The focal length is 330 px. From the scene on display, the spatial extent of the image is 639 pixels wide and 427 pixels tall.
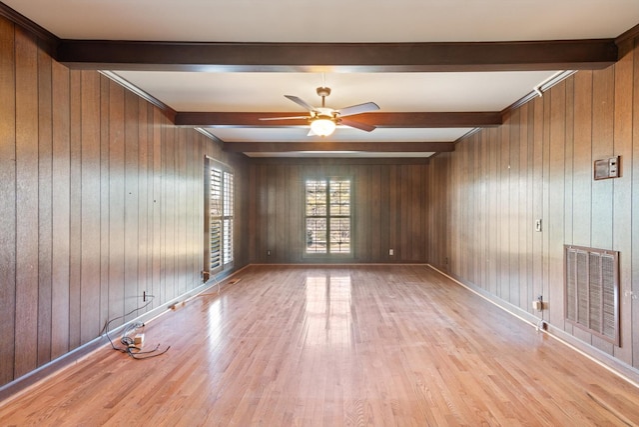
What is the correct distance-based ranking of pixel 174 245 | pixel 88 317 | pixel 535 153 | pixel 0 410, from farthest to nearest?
1. pixel 174 245
2. pixel 535 153
3. pixel 88 317
4. pixel 0 410

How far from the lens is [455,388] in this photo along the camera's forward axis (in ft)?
7.65

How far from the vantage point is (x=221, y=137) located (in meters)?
5.95

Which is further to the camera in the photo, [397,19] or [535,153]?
[535,153]

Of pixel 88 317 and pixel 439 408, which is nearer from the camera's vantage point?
pixel 439 408

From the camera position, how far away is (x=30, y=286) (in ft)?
7.73

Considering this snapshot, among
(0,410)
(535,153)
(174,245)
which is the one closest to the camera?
(0,410)

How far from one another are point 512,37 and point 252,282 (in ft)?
16.7

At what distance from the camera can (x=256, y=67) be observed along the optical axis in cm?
267

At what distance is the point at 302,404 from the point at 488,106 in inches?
157

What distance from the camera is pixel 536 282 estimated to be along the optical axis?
144 inches

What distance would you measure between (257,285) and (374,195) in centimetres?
374

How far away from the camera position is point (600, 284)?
2.75 meters

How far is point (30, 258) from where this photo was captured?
236 centimetres

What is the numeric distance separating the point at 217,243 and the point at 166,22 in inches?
162

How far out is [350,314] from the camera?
3996 millimetres

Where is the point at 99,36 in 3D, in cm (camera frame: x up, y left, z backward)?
(138, 172, -255)

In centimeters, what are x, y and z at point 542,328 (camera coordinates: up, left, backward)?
(-122, -238, -348)

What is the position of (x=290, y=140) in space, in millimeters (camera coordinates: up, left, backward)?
(1359, 549, -6090)

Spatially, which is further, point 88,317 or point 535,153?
point 535,153

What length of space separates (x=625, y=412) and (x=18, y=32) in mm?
4762

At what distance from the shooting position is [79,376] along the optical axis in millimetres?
2539

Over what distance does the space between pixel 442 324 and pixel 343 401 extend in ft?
6.28
